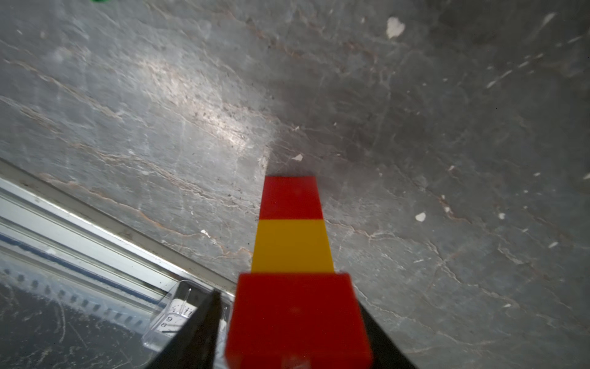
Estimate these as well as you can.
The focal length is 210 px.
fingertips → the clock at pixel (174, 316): 14.1 cm
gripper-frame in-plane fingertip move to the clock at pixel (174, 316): 9.7 cm left and 8.9 cm down
